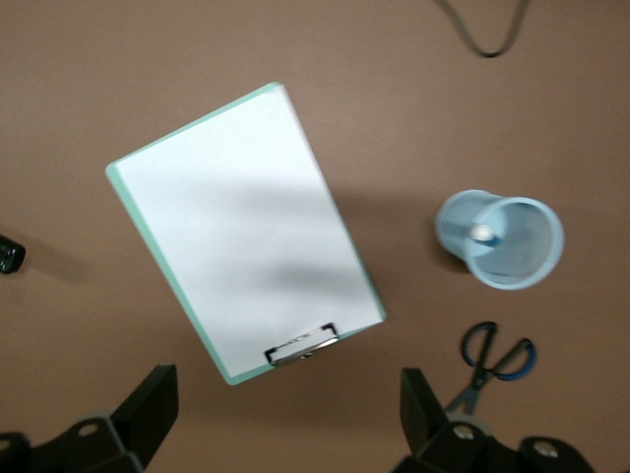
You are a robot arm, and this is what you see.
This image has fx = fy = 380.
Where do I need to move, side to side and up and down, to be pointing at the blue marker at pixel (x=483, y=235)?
right: 0.158 m, up: 0.043 m
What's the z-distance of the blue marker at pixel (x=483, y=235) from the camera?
0.333 m
